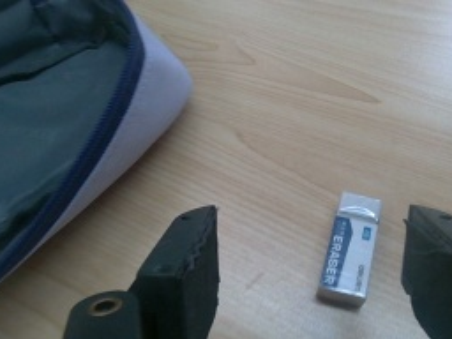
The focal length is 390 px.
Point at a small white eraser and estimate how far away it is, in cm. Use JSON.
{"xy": [350, 248], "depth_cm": 14.7}
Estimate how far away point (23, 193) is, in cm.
15.6
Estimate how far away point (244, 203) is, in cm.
16.9
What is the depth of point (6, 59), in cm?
20.4
